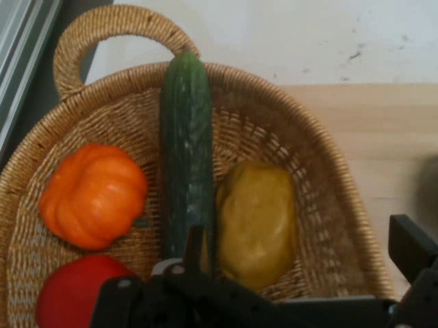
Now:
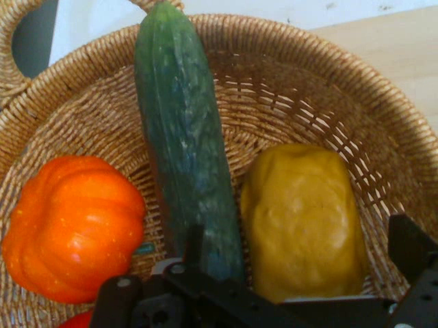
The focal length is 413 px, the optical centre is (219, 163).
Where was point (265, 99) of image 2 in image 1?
[247, 128]
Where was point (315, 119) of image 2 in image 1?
[280, 148]
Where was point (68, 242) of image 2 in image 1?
[93, 200]
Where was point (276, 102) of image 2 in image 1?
[254, 132]
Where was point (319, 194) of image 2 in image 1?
[271, 195]
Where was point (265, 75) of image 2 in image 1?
[248, 111]
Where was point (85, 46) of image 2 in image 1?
[128, 70]
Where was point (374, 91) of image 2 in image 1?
[315, 132]
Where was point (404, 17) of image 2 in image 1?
[357, 88]
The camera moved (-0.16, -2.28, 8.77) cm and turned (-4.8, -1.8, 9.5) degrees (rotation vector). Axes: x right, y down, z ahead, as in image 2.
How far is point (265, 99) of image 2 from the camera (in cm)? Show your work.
In image 1: (247, 128)
Lens distortion: small
Without the rotation = (247, 128) rotated by (4.8, 1.8, -9.5) degrees = (251, 88)
Shift in x = 251 - 265 = -14 px
Pixels from centre = 251 - 219 = 32 px
Depth = (focal length * move right - pixels from centre * move ahead) / shift = (413 * (-0.16) - 32 * 8.77) / (-14) = (-66.08 - 280.64) / (-14) = -346.72 / (-14) = 24.8 cm
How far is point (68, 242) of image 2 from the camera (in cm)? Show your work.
In image 1: (93, 200)
Lens distortion: small
Without the rotation = (93, 200) rotated by (4.8, 1.8, -9.5) degrees = (113, 184)
Shift in y = 184 - 242 = -58 px
Pixels from centre = 184 - 163 = 21 px
Depth = (focal length * move down - pixels from centre * move ahead) / shift = (413 * (-2.28) - 21 * 8.77) / (-58) = (-941.64 - 184.17) / (-58) = -1125.81 / (-58) = 19.4 cm
